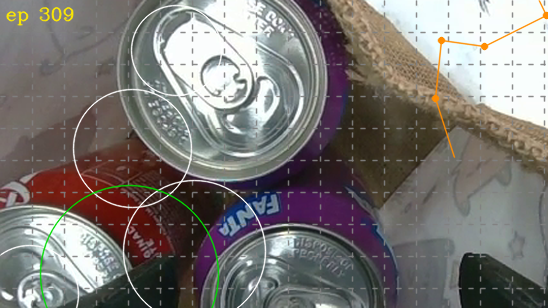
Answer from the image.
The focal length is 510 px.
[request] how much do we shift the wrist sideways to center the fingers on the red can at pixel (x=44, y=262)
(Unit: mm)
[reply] Estimate: 75 millimetres to the left.
